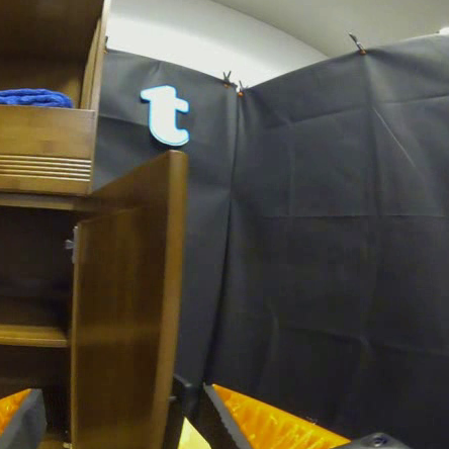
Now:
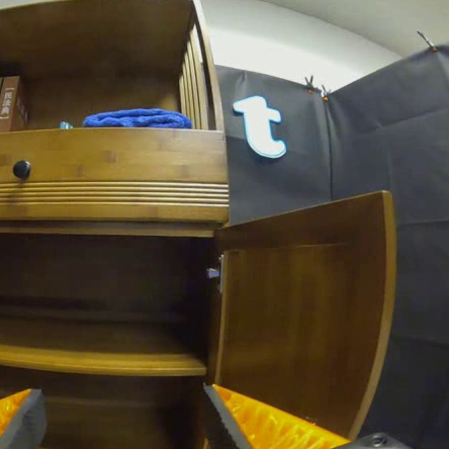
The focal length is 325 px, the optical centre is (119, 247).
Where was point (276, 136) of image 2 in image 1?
[180, 125]
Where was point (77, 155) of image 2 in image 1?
out of view
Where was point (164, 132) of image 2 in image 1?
[38, 110]
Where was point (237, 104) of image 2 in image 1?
[144, 92]
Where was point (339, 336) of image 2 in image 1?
[140, 298]
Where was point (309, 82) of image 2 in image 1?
[226, 77]
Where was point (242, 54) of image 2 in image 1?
[164, 46]
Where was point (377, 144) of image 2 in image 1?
[284, 139]
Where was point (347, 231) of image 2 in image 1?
[148, 193]
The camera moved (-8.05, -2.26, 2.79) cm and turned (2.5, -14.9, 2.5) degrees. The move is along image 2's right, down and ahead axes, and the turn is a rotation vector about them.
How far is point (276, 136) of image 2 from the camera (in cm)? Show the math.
Match in image 1: (180, 125)
Lens distortion: too large to triangulate
Estimated depth ~ 103.5 cm
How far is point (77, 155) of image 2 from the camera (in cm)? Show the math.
Match in image 1: out of view, so can't triangulate
Estimated depth ~ 43.4 cm
